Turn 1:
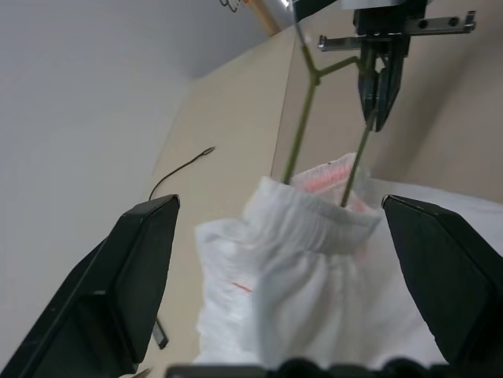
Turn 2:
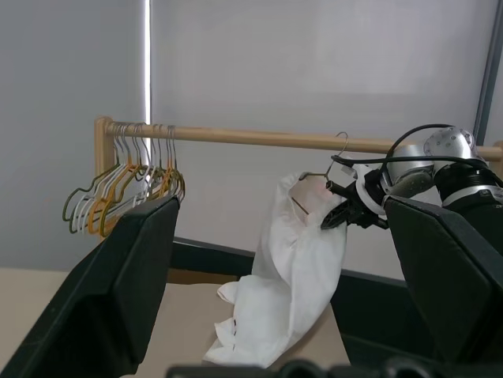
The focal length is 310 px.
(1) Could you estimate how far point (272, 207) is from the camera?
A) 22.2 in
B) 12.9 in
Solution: A
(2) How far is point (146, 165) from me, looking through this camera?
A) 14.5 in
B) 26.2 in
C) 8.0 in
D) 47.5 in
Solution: B
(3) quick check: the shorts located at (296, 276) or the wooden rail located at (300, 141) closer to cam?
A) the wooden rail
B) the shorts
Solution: B
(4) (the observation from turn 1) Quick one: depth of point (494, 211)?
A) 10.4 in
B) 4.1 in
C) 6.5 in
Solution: A
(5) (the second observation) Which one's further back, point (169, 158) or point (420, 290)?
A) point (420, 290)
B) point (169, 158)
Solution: B
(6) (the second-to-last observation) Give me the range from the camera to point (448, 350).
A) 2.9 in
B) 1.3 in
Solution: A
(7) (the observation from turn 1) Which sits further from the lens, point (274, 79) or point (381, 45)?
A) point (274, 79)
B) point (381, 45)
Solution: A
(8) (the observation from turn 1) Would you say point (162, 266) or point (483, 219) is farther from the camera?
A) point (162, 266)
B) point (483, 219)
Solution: B
